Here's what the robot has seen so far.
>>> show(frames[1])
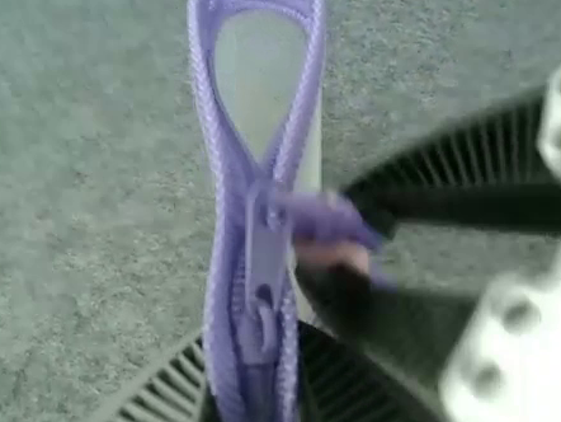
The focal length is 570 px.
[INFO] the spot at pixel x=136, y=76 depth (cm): 39.3
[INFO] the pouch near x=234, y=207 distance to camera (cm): 11.6
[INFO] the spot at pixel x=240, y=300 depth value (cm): 11.0
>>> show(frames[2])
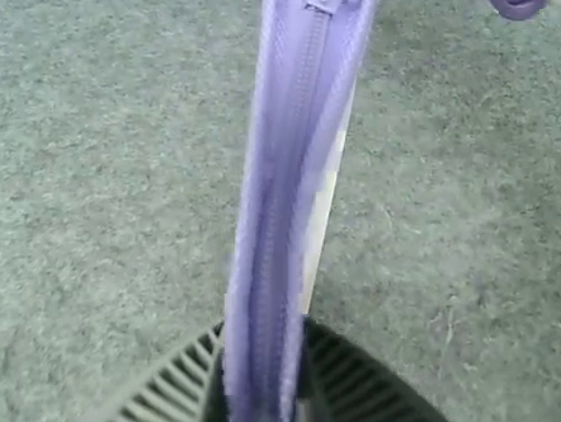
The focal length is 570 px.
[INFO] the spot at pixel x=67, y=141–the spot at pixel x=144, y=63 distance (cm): 7.8
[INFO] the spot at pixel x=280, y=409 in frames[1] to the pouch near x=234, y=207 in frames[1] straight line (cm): 4.1
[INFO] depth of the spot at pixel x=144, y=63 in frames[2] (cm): 39.6
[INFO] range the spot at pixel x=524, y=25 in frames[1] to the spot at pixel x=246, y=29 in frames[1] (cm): 23.5
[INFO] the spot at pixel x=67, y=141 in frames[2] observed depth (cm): 35.9
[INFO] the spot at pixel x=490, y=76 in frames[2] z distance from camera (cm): 42.8
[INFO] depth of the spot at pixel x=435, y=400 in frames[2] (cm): 30.5
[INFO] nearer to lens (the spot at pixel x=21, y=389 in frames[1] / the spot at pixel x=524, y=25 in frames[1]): spot at pixel x=21, y=389 in frames[1]
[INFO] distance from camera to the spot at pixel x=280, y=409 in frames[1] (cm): 11.0
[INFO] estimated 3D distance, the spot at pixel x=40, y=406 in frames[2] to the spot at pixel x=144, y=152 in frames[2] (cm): 15.7
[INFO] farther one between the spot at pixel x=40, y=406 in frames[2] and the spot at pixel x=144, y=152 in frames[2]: spot at pixel x=144, y=152 in frames[2]
